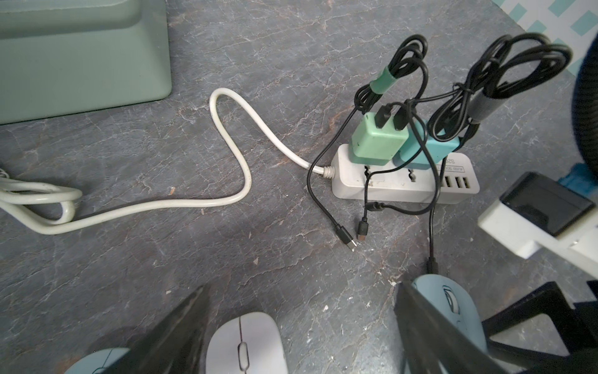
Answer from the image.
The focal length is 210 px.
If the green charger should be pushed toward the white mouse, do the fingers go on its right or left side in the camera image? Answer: Right.
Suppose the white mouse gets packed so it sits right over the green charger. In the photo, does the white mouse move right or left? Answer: Right.
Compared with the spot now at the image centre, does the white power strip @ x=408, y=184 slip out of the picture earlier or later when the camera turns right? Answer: Later.
